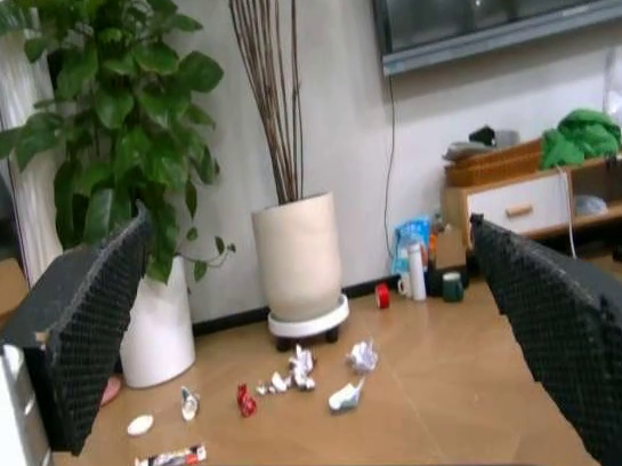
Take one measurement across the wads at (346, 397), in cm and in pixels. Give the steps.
Real span ≈ 11.4 cm
Edge pixels: (328, 407), (362, 390)
Apparent span = √((362 - 328)² + (407 - 390)²) = 38 px
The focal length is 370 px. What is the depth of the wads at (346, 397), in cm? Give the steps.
Distance from the camera = focal length · real span / apparent span = 370 · 11.4 / 38 = 111.0 cm
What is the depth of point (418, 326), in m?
1.59
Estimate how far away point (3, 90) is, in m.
1.62
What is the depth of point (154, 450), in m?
1.19
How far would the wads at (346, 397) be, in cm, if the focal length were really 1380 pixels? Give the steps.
Distance from the camera = focal length · real span / apparent span = 1380 · 11.4 / 38 = 414.0 cm
